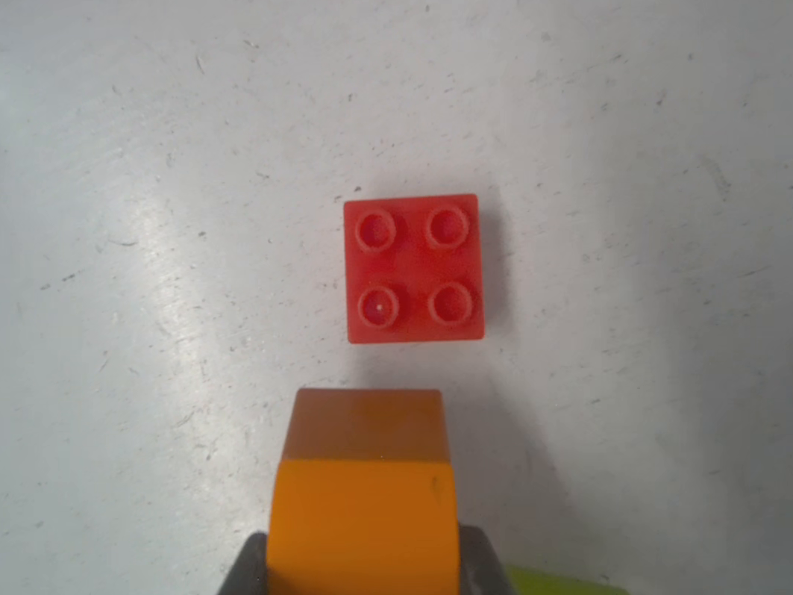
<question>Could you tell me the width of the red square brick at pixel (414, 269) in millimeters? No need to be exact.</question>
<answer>31mm</answer>
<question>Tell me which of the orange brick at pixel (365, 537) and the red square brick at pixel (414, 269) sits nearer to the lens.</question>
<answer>the orange brick</answer>
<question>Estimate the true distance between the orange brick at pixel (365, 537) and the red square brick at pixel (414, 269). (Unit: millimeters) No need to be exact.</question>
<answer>55mm</answer>
